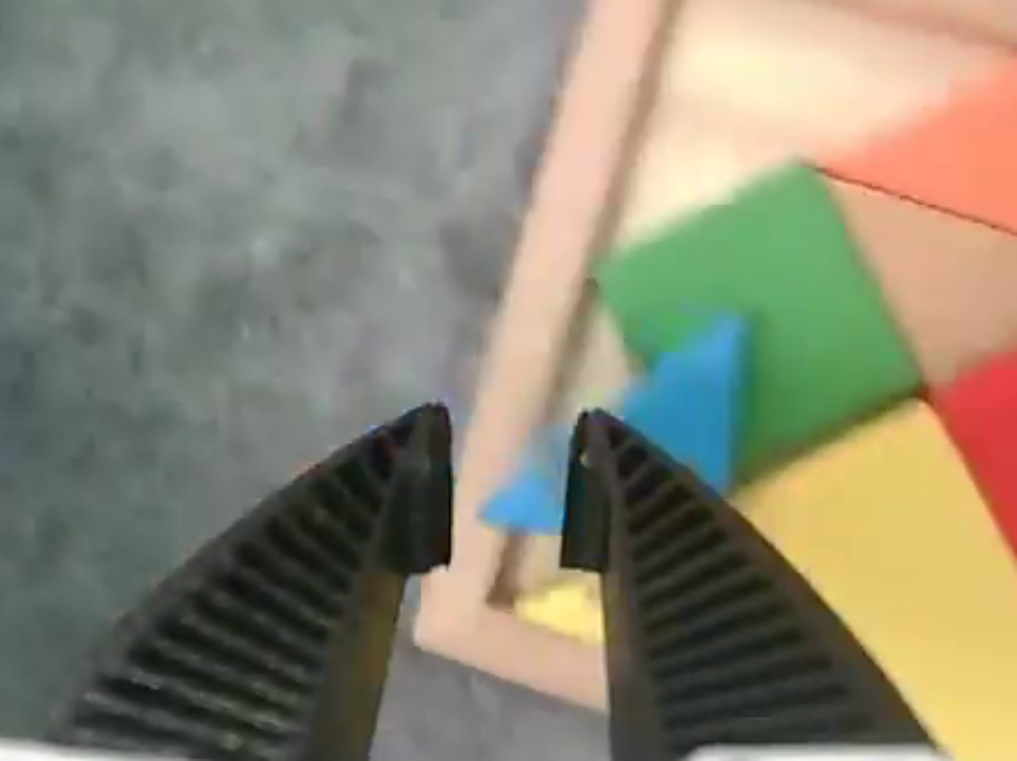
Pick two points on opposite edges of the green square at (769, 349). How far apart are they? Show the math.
Physical size ≈ 3.8 cm
Edge pixels: (699, 213), (816, 440)
Size in pixels = √((816 − 699)² + (440 − 213)²) = 255 px
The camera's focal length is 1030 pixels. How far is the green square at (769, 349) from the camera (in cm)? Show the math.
Distance = focal length × physical size ÷ size in pixels = 1030 × 3.8 ÷ 255 = 15.3 cm
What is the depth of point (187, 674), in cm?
8.5
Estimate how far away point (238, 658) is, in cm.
8.7
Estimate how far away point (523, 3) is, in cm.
16.4
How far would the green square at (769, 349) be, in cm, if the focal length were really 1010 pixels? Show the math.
Distance = focal length × physical size ÷ size in pixels = 1010 × 3.8 ÷ 255 = 15.1 cm
